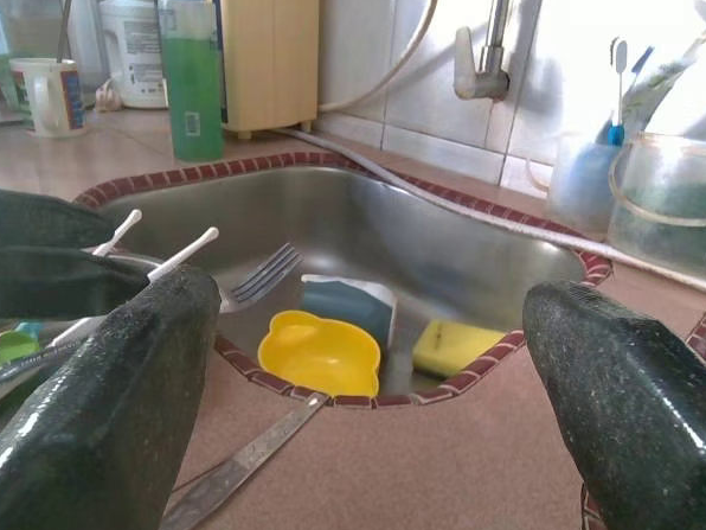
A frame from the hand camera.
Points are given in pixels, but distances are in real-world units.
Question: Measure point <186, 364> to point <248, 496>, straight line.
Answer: about 4.8 in

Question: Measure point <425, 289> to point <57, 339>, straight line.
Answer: about 16.1 in

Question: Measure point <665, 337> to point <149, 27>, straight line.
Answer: about 34.4 in

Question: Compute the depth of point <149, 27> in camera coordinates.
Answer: about 29.8 in

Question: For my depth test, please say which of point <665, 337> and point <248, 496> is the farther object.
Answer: point <248, 496>

